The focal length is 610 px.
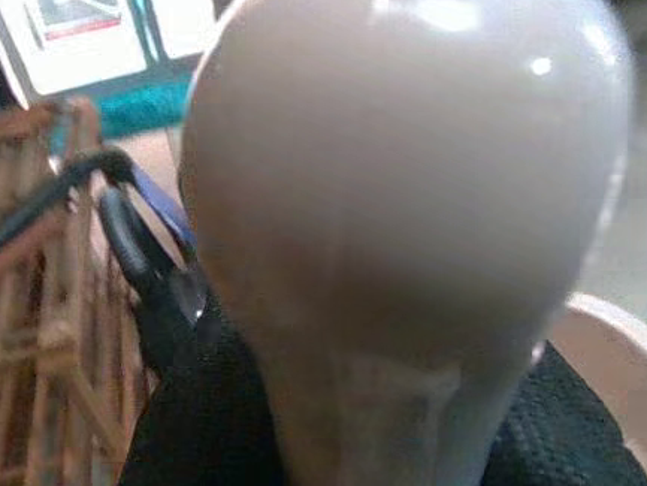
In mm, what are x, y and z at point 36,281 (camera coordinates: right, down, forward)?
(-316, 43, 662)

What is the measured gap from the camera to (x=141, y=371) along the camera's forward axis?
2.692ft

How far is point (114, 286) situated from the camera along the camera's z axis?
82.6cm

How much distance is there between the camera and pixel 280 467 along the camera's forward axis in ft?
0.200

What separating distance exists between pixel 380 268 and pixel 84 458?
0.739 metres

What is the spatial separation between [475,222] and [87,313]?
0.618 meters

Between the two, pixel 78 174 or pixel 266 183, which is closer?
pixel 266 183

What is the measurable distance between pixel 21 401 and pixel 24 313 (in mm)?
214

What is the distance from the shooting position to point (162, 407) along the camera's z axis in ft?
0.202

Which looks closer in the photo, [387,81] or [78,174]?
[387,81]

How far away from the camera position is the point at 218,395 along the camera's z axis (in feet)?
0.198

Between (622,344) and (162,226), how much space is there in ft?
2.074

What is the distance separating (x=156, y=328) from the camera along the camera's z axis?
0.821 meters

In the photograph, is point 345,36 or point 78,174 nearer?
point 345,36

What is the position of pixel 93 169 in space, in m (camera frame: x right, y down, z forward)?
(-0.301, -0.095, 0.786)

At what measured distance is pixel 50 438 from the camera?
28.53 inches

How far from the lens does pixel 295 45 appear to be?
2.04 inches

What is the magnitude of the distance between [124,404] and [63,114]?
1.529 ft

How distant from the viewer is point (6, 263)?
63.9 centimetres

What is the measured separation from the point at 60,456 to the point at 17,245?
242mm

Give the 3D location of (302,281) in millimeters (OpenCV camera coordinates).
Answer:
(-2, 4, 56)
